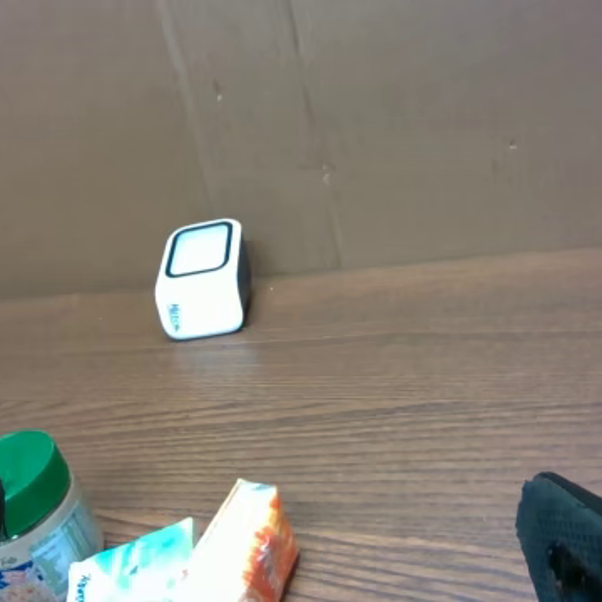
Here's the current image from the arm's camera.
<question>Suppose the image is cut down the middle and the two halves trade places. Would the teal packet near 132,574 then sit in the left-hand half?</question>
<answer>no</answer>
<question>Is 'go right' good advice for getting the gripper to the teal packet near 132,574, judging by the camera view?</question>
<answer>no</answer>
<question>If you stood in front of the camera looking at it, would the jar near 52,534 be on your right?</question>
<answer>yes</answer>
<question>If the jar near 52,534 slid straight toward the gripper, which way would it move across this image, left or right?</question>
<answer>right</answer>
